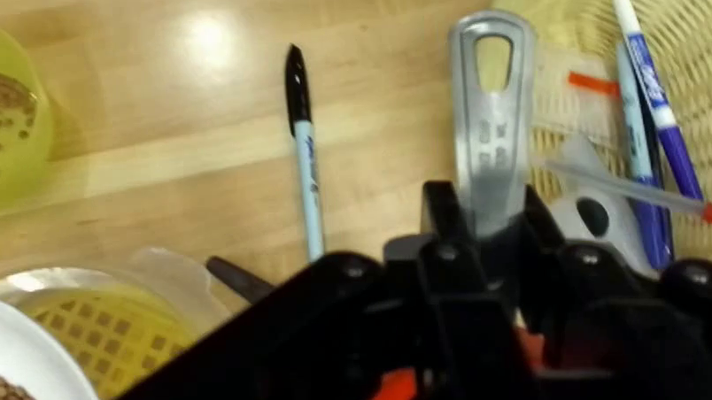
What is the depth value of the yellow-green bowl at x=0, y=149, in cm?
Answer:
38.2 centimeters, roughly.
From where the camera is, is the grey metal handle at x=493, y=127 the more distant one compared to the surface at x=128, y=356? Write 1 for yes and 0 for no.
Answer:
0
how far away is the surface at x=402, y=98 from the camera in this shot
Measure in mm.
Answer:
I'd estimate 395 millimeters.
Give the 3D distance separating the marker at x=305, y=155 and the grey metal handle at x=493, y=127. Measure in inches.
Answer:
Close to 9.3 inches.
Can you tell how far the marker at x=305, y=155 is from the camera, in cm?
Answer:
Somewhere near 37.5 centimeters.
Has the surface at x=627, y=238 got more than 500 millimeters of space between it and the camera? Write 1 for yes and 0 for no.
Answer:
0
